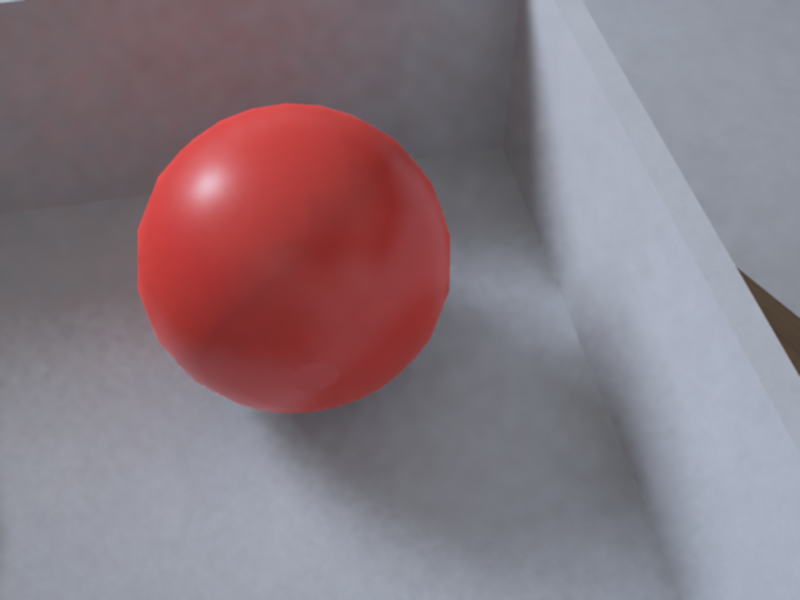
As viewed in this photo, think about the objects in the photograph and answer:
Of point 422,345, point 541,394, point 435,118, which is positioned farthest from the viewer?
point 435,118

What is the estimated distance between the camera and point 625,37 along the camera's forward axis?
1673 millimetres

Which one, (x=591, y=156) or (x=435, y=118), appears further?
(x=435, y=118)

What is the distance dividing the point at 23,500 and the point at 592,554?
13.9 cm

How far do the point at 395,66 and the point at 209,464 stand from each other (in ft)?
0.420

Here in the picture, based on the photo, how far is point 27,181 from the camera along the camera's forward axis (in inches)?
10.63

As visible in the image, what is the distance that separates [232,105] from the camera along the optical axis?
263 mm

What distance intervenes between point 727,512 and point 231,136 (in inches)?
5.03

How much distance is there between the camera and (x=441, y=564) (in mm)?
205

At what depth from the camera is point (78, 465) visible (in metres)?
0.221

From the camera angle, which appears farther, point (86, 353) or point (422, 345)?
point (86, 353)

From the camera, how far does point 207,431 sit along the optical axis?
0.227 m

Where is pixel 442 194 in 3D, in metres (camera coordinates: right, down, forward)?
(0.014, -0.034, 0.283)

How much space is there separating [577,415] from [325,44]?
0.415ft

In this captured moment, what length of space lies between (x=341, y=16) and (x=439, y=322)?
91 millimetres

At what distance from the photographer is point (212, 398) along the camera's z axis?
23.4 cm

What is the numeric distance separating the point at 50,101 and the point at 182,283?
101 millimetres

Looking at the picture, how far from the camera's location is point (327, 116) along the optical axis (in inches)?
7.72

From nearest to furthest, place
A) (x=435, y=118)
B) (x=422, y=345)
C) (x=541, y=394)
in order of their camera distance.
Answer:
(x=422, y=345), (x=541, y=394), (x=435, y=118)

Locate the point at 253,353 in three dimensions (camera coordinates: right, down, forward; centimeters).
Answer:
(-3.1, 1.1, 18.5)

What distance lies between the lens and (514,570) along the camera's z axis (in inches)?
8.01

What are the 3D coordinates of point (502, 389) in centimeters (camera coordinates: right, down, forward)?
(2.8, 2.4, 23.5)
